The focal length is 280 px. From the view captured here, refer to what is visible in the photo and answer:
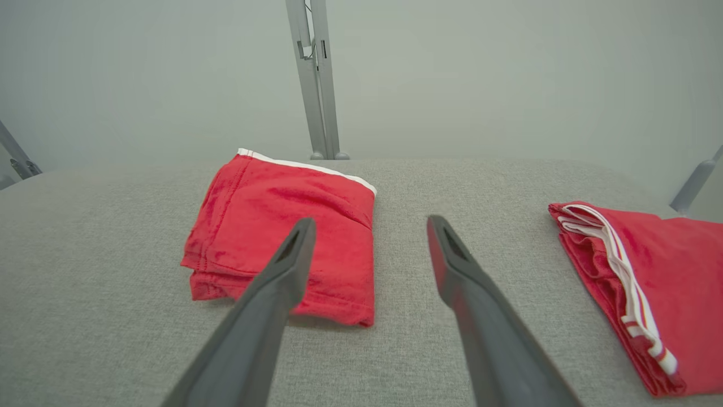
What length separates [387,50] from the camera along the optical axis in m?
0.598

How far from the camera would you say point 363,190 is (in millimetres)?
301

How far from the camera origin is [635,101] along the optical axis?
0.606 meters

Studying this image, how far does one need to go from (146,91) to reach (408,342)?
86.5 centimetres

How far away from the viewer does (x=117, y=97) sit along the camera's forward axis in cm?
72.0

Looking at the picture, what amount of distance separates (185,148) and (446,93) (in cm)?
71.7

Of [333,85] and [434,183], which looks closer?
[434,183]

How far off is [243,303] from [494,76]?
0.696 m

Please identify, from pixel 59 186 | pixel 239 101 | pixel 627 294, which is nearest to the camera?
pixel 627 294

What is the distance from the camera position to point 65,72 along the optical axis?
0.692m

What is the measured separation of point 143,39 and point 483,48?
0.765m

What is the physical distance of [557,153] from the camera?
2.281 ft

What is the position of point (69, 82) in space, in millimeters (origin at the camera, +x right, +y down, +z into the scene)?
(-783, -325, 707)

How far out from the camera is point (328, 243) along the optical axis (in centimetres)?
23.8

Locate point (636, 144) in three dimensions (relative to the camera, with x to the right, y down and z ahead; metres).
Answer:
(0.674, -0.146, 0.661)

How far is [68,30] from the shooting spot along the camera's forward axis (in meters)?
0.628

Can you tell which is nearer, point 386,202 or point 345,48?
point 386,202

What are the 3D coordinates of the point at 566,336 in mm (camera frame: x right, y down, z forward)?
(152, 99, 203)

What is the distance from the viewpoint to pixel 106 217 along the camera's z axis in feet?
1.104

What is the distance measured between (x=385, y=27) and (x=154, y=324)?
2.033 ft

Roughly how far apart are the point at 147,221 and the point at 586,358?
1.448ft

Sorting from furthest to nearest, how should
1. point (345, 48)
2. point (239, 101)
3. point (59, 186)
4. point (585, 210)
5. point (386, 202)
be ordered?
point (239, 101), point (345, 48), point (59, 186), point (386, 202), point (585, 210)

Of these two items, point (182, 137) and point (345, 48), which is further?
point (182, 137)
